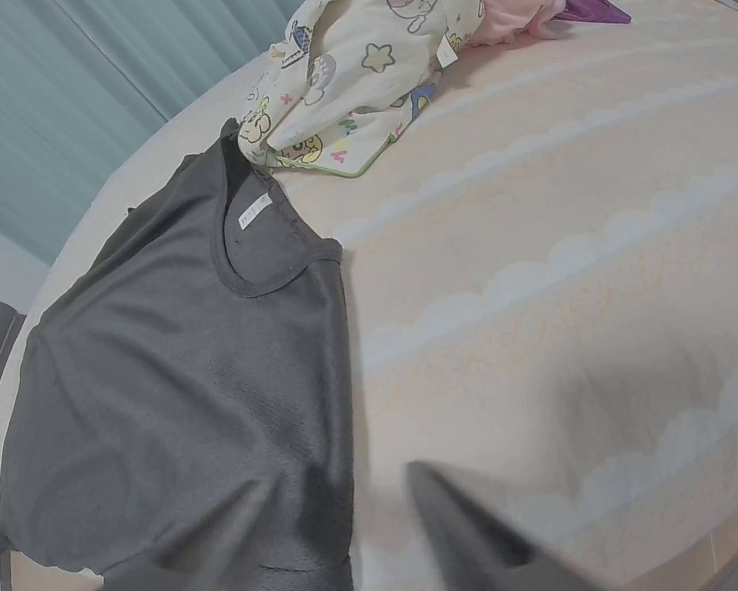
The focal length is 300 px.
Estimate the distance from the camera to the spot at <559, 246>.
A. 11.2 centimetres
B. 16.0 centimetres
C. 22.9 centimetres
A. 11.2 centimetres
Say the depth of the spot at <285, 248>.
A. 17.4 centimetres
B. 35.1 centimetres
A. 17.4 centimetres
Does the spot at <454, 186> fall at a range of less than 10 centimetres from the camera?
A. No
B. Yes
A. No
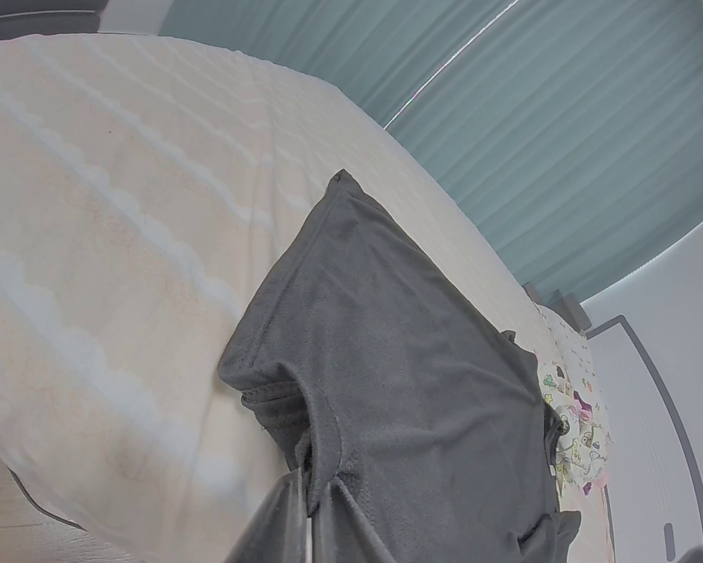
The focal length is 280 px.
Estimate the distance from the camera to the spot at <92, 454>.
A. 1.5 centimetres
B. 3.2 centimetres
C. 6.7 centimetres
C. 6.7 centimetres
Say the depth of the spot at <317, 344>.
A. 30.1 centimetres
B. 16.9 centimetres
B. 16.9 centimetres
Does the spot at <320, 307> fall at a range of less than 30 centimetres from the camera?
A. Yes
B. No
A. Yes
